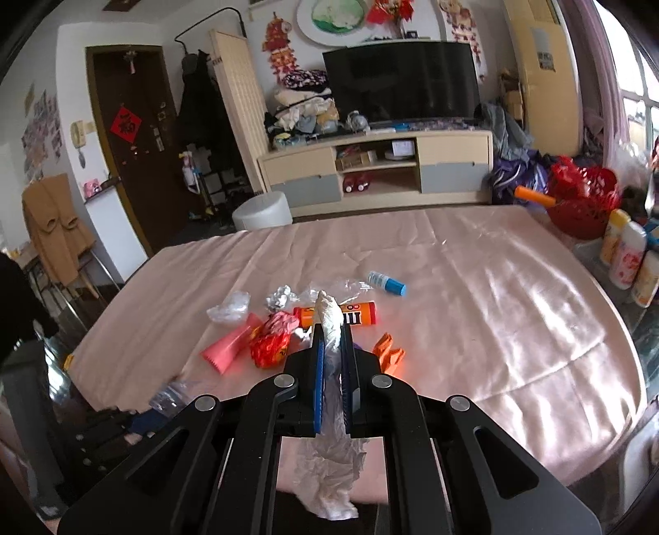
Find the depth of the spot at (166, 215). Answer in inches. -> Approximately 76.2 in
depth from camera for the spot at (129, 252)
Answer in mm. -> Approximately 1426 mm
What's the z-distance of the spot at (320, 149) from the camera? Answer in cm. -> Approximately 141.8 cm
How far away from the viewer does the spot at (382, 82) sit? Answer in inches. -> Approximately 53.7 in
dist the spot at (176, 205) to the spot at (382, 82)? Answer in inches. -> Approximately 81.2 in
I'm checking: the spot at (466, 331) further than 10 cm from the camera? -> Yes
